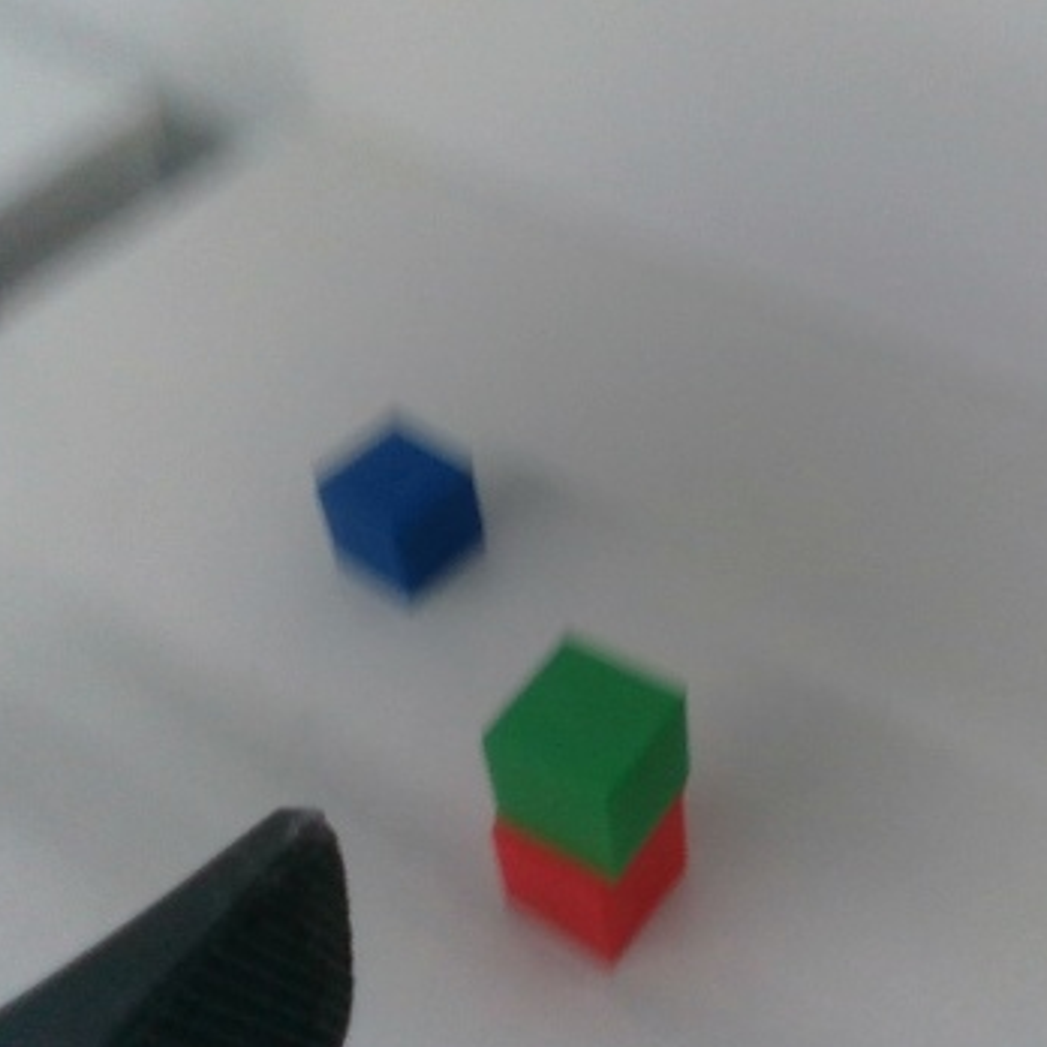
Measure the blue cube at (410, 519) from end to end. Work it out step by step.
Actual size ≈ 6.5 cm
Endpoints: (361, 453), (447, 569)
Size in the image = √((447 − 361)² + (569 − 453)²) = 144 px
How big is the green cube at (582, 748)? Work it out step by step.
Actual size ≈ 6.6 cm
Endpoints: (508, 706), (673, 800)
Size in the image = √((673 − 508)² + (800 − 706)²) = 190 px
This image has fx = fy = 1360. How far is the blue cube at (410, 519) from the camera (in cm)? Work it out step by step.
Depth = focal length × actual size / size in the image = 1360 × 6.5 / 144 = 61.4 cm
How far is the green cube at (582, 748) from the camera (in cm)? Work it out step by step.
Depth = focal length × actual size / size in the image = 1360 × 6.6 / 190 = 47.2 cm
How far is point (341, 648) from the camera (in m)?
0.614
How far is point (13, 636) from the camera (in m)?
0.624
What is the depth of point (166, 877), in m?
0.536
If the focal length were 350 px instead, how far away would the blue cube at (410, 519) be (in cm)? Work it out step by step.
Depth = focal length × actual size / size in the image = 350 × 6.5 / 144 = 15.8 cm
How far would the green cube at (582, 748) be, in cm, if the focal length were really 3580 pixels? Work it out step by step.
Depth = focal length × actual size / size in the image = 3580 × 6.6 / 190 = 124.4 cm
